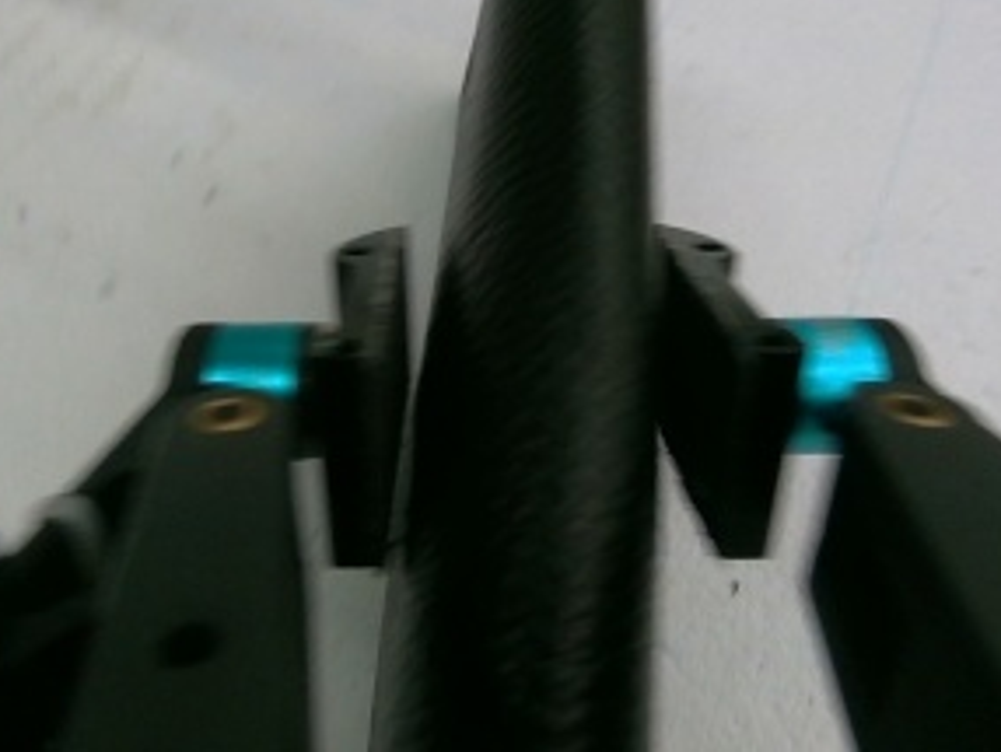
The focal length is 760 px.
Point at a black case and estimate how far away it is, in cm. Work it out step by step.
Location: (547, 348)
Endpoints: (432, 330), (652, 335)
Apparent size = sqrt((652 - 432)^2 + (335 - 330)^2) = 220 px
Physical size: about 2.7 cm
Distance = focal length * physical size / apparent size = 760 * 2.7 / 220 = 9.3 cm
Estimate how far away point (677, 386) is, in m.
0.101
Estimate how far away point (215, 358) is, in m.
0.088
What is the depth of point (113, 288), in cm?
17.2
